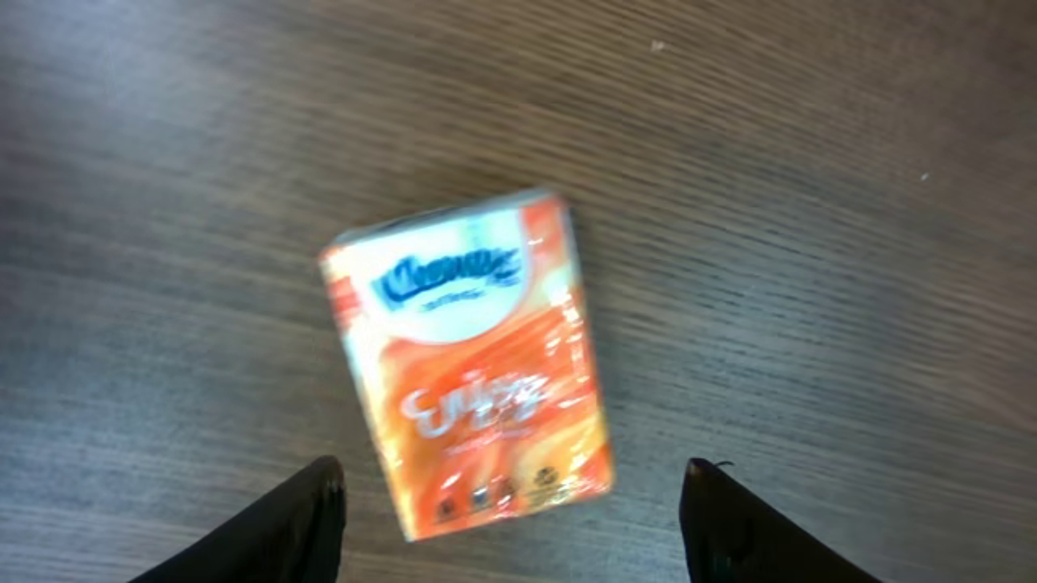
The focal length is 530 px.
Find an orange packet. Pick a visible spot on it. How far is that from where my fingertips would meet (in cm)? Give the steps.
Where the fingertips would meet: pixel (512, 483), depth ~ 9.5 cm
Orange packet: pixel (456, 290), depth ~ 11.2 cm
Forward = object depth - fingertip depth = 11.2 - 9.5 = 1.7 cm
Right of the fingertips ~ -1.2 cm
Down from the fingertips ~ -3.5 cm
Total distance = sqrt(forward**2 + right**2 + down**2) = sqrt(1.7**2 + (-1.2)**2 + (-3.5)**2) = 4.1 cm
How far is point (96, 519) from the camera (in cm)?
13.9
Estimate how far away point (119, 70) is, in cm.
11.6
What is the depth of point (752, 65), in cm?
13.5
